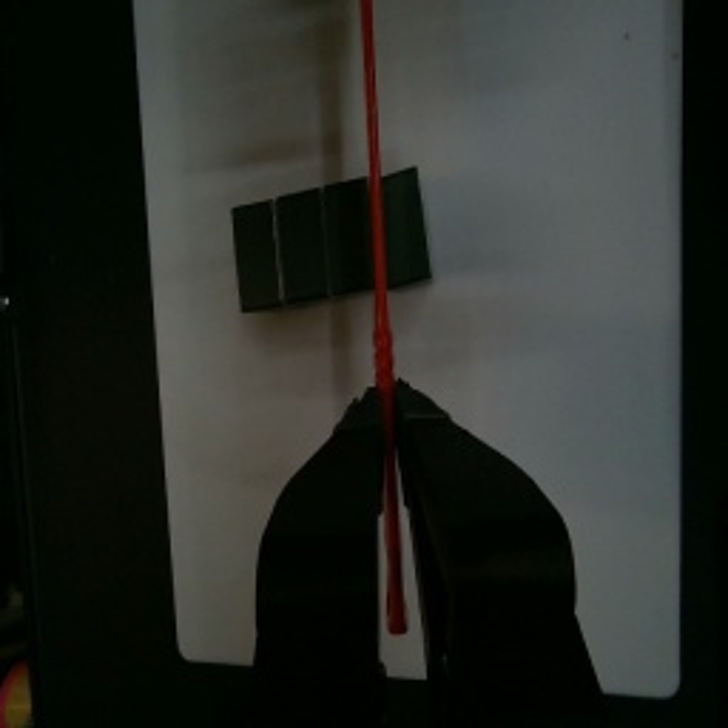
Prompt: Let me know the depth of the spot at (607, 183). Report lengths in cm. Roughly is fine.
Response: About 20 cm.

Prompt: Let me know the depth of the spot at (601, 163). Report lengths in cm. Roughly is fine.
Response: About 20 cm.

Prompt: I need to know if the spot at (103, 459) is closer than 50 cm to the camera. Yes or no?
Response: Yes.

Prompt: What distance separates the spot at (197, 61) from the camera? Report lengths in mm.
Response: About 234 mm.

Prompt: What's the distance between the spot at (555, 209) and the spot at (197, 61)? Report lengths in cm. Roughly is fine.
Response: About 19 cm.

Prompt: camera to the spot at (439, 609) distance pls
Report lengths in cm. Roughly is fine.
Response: About 10 cm.

